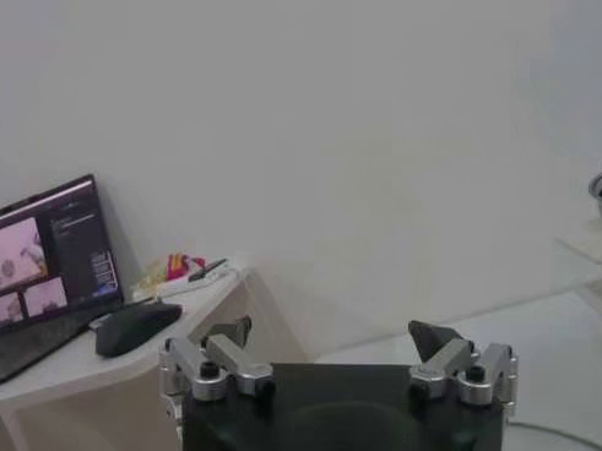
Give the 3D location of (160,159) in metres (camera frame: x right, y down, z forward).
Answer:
(-0.254, -0.118, 0.737)

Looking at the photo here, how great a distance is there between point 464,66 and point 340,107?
0.199 m

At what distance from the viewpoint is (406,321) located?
0.697m

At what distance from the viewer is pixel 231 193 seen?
2.363ft

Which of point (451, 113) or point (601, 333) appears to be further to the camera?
point (451, 113)

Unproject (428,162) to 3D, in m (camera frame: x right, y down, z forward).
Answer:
(0.206, -0.102, 0.644)

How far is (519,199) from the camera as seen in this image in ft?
2.057

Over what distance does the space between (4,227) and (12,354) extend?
11.89 inches

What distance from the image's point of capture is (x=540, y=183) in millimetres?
617

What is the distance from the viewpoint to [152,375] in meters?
0.809

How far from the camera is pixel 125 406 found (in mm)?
839

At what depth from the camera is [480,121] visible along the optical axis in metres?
0.618

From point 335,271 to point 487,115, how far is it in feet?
1.156

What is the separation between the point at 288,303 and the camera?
0.736 m

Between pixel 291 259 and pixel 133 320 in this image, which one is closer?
pixel 133 320

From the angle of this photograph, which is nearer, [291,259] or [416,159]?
[416,159]

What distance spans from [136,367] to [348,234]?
38.9 cm

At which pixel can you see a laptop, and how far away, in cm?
(38, 262), 79.2 cm
